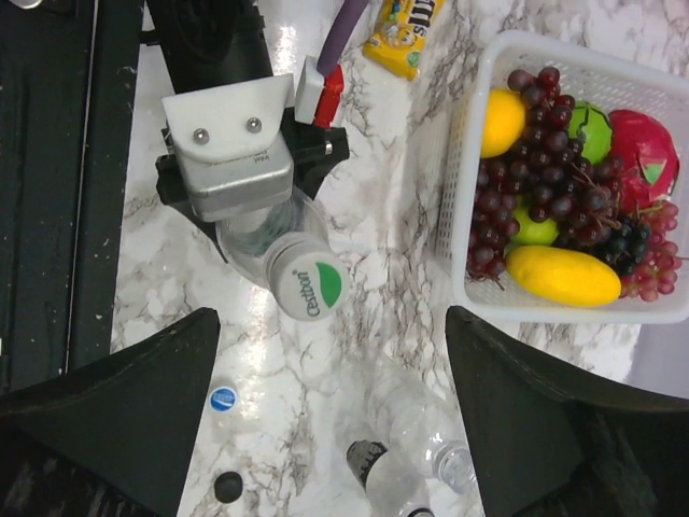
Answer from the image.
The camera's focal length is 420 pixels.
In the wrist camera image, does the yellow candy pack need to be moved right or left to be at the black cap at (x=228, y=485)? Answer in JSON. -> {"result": "left"}
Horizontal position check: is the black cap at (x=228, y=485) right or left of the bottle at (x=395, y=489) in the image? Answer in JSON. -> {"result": "left"}
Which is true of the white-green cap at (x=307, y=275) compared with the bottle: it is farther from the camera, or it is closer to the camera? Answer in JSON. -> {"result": "closer"}
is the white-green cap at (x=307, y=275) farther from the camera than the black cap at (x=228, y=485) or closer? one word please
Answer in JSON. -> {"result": "closer"}
